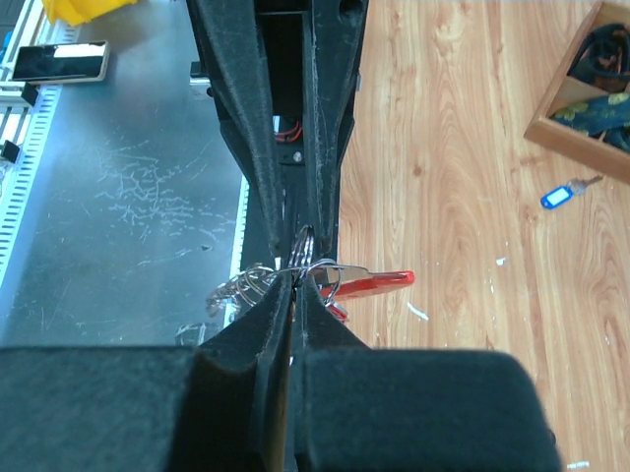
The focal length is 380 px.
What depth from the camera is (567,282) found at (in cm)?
51.3

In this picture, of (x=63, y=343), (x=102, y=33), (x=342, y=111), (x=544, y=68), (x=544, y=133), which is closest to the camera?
(x=342, y=111)

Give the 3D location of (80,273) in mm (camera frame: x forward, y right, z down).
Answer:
(551, -336, 59)

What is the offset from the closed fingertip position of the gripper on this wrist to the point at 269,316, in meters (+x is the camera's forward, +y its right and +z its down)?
(-0.050, -0.005, 0.002)

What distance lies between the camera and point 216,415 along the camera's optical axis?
0.041m

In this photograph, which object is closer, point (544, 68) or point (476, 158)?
point (476, 158)

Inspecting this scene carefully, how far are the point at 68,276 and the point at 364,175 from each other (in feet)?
1.505

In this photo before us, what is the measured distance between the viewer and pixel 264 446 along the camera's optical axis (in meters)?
0.066

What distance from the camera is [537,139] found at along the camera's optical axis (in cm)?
57.3

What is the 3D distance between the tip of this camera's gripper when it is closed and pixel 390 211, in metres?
0.429

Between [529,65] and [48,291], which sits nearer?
[48,291]

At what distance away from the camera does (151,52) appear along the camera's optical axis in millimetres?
673

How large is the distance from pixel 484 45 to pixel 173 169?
55.6cm

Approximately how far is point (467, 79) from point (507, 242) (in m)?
0.281

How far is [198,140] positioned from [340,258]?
0.296m

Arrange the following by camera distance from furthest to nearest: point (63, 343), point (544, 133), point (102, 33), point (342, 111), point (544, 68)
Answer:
point (102, 33) > point (544, 68) > point (544, 133) > point (63, 343) > point (342, 111)

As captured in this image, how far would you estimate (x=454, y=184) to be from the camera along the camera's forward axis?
0.567 m

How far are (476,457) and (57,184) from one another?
71.2 cm

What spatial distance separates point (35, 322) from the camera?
20.94 inches

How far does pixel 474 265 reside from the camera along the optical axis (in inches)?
20.77

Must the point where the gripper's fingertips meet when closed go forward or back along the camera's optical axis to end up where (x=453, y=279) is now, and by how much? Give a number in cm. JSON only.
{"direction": "forward", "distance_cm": 37.4}

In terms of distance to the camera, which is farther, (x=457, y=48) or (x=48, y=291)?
(x=457, y=48)

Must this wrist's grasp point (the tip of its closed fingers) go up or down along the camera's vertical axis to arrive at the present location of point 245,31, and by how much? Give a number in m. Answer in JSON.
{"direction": "up", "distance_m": 0.085}

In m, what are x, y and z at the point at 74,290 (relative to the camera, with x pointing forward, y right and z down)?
(0.543, -0.340, 0.082)

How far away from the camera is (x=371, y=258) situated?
0.538 meters

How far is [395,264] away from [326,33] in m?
0.437

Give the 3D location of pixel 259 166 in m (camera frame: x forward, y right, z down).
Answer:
(0.131, -0.018, -0.023)
